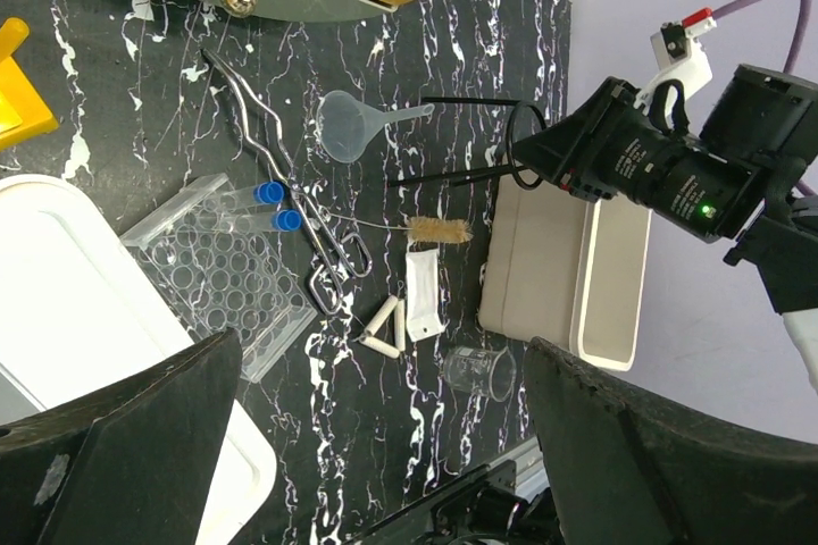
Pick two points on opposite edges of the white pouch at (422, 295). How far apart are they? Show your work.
True span ≈ 9.6 cm
Opposite edges: (418, 253), (426, 337)
Apparent span = sqrt((426 - 418)^2 + (337 - 253)^2) = 84 px
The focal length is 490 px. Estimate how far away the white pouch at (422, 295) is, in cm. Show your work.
Distance = focal length * true span / apparent span = 490 * 9.6 / 84 = 56.0 cm
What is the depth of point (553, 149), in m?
0.445
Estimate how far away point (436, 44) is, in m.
0.546
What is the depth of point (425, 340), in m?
0.562
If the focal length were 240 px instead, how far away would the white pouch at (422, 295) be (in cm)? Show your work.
Distance = focal length * true span / apparent span = 240 * 9.6 / 84 = 27.4 cm
